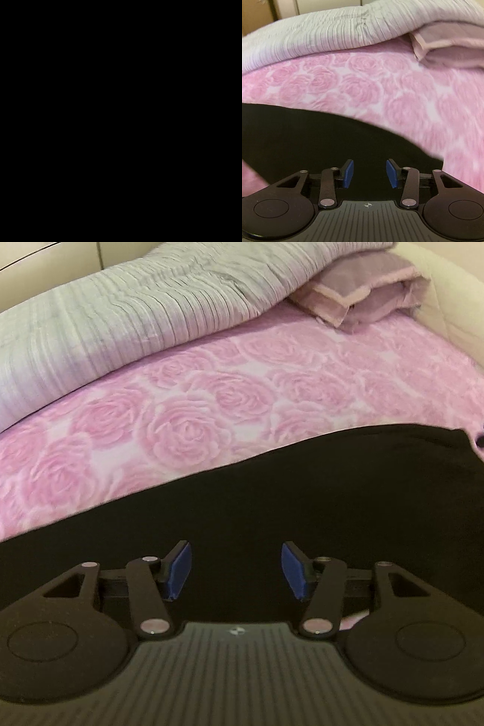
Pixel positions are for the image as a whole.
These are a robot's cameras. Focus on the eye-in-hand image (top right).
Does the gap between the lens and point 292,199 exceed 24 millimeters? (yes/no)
Yes
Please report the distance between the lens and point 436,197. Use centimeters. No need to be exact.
About 5 centimeters
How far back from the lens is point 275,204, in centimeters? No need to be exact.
About 5 centimeters
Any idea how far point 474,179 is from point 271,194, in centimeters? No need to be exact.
About 34 centimeters
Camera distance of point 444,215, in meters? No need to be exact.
About 0.04 meters
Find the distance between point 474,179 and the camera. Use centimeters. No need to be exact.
About 21 centimeters
